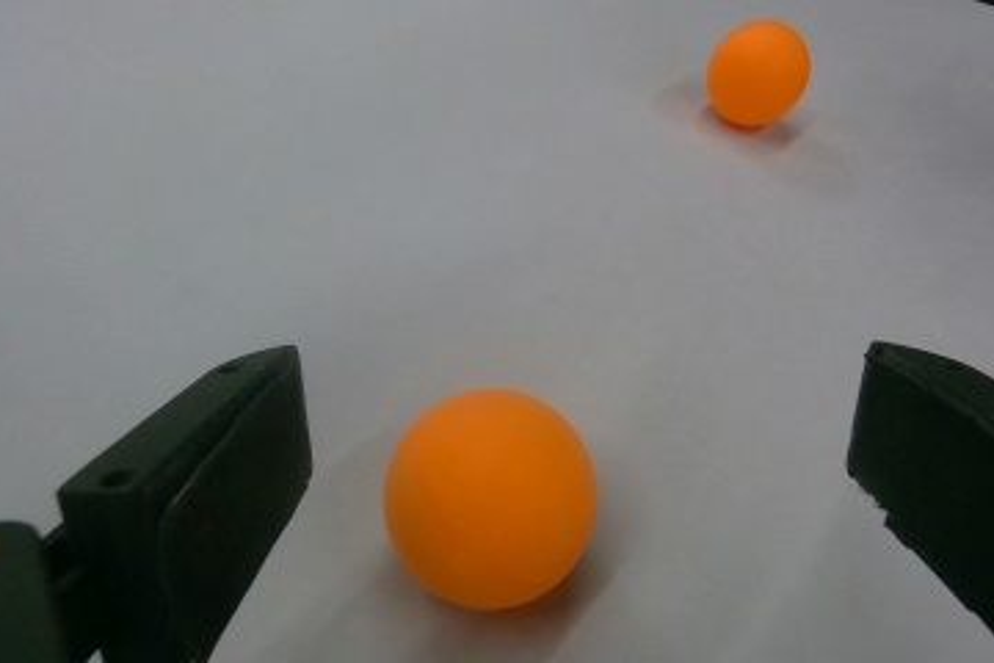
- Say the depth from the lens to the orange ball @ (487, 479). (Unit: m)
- The orange ball @ (487, 479) is at a depth of 0.100 m.
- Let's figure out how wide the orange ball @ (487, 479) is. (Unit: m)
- The physical width of the orange ball @ (487, 479) comes out to 0.038 m.
